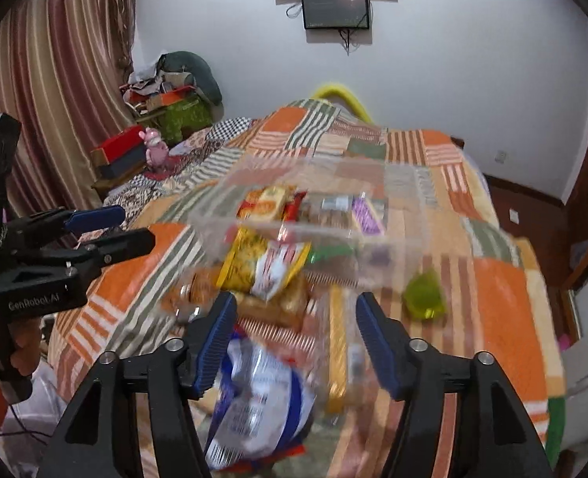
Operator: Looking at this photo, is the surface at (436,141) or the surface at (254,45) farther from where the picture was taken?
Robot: surface at (254,45)
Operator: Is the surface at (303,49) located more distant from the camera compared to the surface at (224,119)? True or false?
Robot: false
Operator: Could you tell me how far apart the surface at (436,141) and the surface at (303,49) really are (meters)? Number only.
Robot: 1.163
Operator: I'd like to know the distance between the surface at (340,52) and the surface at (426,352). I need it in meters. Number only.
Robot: 1.641
